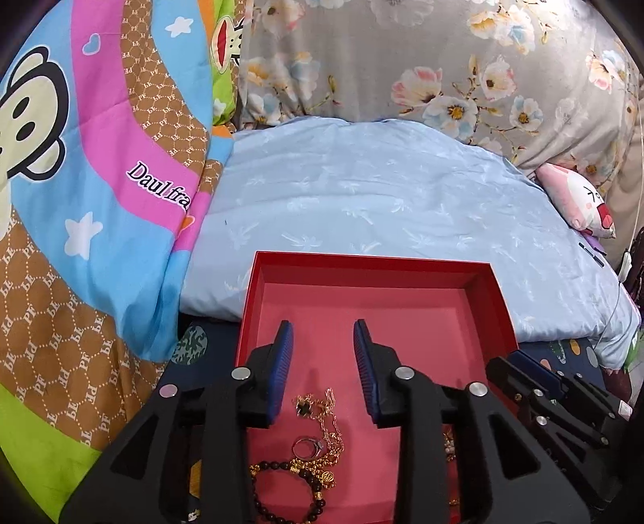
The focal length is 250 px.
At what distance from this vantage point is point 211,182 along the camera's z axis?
1.215ft

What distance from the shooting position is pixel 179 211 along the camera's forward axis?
0.280 metres

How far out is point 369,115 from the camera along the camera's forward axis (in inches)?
31.50

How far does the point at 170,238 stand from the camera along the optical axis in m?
0.252

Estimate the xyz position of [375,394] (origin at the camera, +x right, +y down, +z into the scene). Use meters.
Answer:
(0.018, 0.044, 0.073)

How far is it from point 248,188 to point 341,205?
0.163m

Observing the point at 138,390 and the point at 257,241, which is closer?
the point at 138,390

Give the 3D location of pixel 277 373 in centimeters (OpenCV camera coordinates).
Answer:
(-1.6, 4.2, 8.5)

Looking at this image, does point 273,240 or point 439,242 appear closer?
point 273,240

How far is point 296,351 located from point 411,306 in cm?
12.4

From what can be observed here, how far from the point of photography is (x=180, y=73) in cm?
31.8

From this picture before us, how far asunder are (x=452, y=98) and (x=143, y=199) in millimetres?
963

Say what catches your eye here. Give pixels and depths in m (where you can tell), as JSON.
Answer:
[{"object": "silver ring", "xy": [308, 446]}, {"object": "red open box", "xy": [370, 262], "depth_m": 0.221}, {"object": "dark bead bracelet", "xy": [287, 489]}, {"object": "light blue pillow", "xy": [382, 202], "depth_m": 0.407}, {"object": "pink plush", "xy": [575, 202]}, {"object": "dark pendant", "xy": [304, 407], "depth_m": 0.177}]

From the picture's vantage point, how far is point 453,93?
64.5cm

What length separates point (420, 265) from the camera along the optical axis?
0.734 ft

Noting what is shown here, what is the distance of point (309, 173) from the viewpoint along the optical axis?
0.466 m

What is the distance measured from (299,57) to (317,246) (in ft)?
2.495
